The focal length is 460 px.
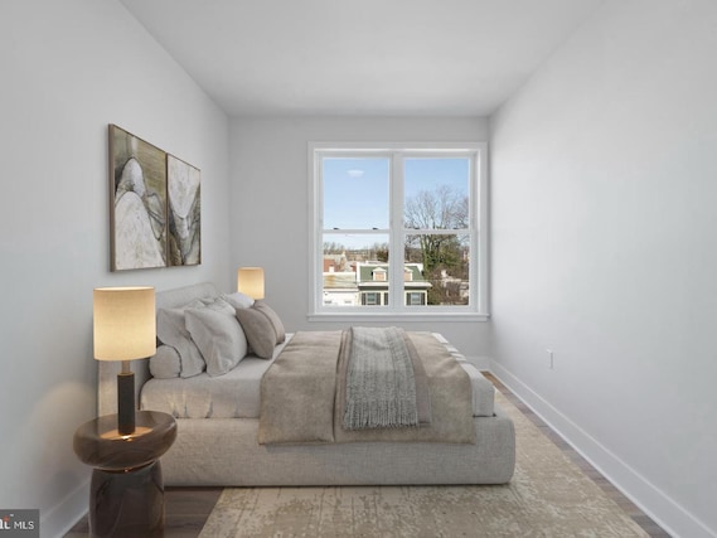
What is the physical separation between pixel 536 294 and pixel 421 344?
47.7 inches

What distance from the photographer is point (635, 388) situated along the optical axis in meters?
2.43

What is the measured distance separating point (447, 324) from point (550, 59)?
2700 mm

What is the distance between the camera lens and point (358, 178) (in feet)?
16.8

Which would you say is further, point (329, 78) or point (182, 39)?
point (329, 78)

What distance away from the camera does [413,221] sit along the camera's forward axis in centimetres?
513

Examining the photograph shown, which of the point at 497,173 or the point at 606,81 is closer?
the point at 606,81

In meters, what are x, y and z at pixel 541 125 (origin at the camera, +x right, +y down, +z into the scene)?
(1.44, -1.13, 3.64)

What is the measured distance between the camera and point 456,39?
10.4 feet

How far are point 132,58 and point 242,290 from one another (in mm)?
2037

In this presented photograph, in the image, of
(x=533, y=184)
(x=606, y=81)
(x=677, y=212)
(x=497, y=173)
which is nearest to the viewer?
(x=677, y=212)

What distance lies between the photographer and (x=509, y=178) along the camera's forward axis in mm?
4381

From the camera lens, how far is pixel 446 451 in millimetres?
2474

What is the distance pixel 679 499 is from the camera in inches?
82.8

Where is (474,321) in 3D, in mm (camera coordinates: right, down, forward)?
(1261, 576, 5013)

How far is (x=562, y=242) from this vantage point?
3270 millimetres

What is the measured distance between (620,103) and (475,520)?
232 cm

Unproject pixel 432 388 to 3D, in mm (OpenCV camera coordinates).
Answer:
(402, 649, 2495)

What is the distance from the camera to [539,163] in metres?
3.67

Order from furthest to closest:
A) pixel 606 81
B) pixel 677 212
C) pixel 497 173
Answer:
pixel 497 173
pixel 606 81
pixel 677 212

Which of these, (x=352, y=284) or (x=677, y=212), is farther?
(x=352, y=284)

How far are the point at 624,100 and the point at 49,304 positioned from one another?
3053 mm

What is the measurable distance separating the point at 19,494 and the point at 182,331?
1.04 meters
